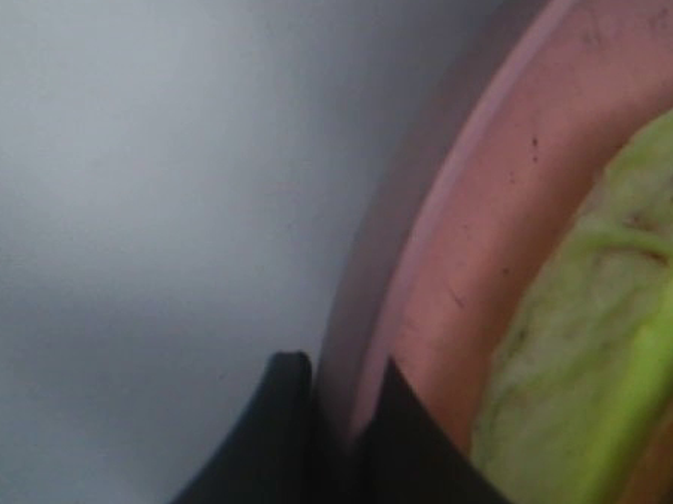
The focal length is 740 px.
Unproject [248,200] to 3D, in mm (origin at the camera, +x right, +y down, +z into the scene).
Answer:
(-28, -17, 238)

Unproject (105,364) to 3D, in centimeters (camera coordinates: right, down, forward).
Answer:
(-7.2, 3.5, 23.4)

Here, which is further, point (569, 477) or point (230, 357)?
point (230, 357)

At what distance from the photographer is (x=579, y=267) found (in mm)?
127

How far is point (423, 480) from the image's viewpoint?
0.266 feet

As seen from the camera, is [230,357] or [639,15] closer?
[639,15]

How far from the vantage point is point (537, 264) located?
0.132 m

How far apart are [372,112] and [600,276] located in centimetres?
13.4

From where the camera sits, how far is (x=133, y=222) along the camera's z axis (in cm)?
22.4

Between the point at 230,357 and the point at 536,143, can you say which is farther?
the point at 230,357

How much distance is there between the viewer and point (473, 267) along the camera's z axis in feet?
0.417

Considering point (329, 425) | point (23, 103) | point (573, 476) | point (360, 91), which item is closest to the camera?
point (329, 425)

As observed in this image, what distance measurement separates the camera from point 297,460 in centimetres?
8.7

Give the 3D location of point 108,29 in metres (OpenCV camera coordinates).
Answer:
(-0.063, -0.062, 0.203)

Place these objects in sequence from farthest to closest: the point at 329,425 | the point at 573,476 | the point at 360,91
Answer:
the point at 360,91
the point at 573,476
the point at 329,425

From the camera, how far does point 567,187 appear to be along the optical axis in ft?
0.432

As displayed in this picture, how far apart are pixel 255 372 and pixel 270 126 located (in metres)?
0.086

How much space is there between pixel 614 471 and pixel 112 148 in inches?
6.17

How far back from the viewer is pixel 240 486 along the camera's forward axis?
0.079 metres

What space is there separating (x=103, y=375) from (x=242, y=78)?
0.102 meters

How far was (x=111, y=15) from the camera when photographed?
20.2 cm

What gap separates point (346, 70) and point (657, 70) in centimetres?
12.1

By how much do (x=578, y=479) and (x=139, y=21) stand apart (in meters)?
0.161
